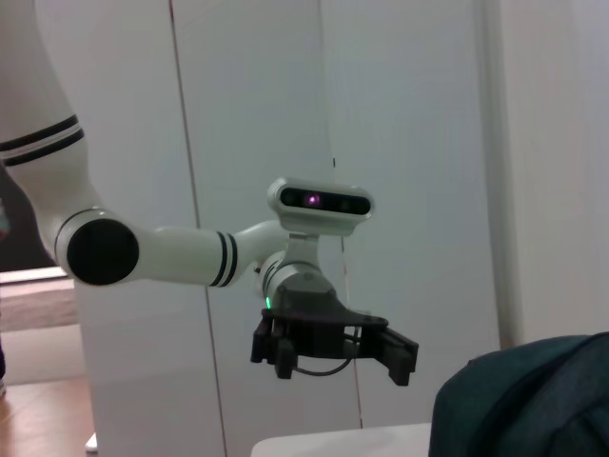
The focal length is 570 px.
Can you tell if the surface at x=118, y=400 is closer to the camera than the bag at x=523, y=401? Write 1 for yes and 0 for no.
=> 0
